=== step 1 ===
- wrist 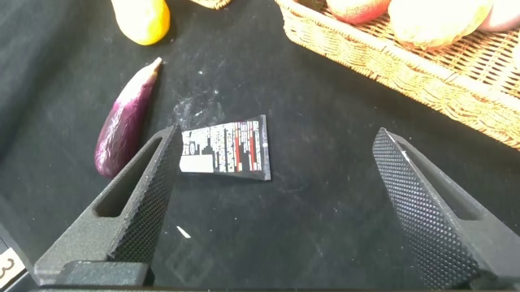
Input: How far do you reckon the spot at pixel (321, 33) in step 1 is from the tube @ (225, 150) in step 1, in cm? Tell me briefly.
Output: Close to 15.8 cm.
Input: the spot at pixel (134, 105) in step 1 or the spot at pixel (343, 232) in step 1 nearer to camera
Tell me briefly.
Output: That would be the spot at pixel (343, 232) in step 1.
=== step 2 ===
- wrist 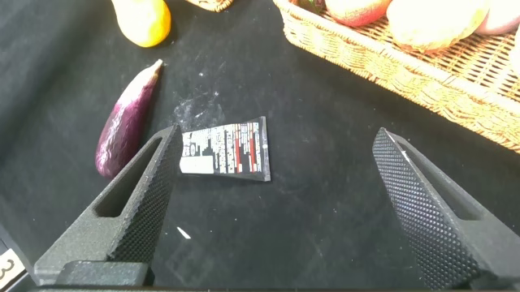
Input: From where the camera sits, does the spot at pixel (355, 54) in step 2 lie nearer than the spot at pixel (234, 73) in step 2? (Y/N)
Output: Y
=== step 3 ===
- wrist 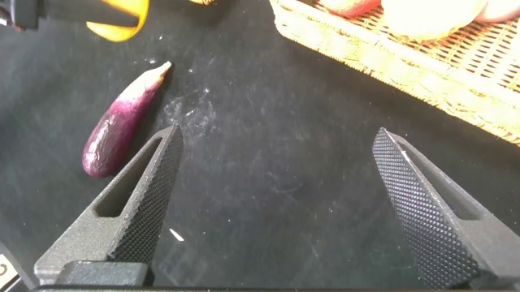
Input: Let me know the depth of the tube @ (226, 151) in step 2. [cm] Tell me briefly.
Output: Somewhere near 29.8 cm.
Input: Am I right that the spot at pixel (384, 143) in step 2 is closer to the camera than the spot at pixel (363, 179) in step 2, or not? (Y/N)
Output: Y
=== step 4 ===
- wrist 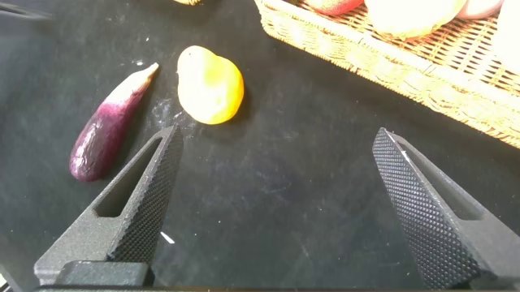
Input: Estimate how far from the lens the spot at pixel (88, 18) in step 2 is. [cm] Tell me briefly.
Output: 44.7 cm.
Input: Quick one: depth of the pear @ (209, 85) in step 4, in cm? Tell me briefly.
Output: It's roughly 26.0 cm from the lens.
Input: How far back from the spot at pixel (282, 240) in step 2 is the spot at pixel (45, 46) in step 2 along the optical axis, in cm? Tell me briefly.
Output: 18.1 cm behind.
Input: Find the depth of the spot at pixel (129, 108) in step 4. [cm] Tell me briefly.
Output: 33.0 cm.
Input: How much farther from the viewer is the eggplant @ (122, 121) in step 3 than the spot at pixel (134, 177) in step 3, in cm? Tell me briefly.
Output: By about 22.8 cm.
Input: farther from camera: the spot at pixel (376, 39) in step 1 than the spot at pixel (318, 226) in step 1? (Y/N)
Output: N
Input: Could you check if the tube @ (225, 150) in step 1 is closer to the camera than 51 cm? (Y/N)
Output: Y
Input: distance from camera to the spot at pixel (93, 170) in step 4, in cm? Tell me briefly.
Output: Looks like 32.0 cm.
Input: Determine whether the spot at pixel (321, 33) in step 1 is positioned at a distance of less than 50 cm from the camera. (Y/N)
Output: Y
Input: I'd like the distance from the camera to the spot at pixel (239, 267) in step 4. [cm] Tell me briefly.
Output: 27.9 cm from the camera.
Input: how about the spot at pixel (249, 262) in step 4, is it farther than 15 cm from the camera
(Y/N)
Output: Y
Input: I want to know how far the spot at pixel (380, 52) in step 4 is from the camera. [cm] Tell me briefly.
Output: Around 21.1 cm.
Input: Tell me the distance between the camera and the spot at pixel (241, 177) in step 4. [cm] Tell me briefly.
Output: Approximately 29.4 cm.
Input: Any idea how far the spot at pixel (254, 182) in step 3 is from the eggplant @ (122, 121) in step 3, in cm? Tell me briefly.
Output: It comes to 18.1 cm.
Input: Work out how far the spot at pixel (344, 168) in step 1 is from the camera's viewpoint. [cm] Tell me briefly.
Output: Approximately 27.6 cm.
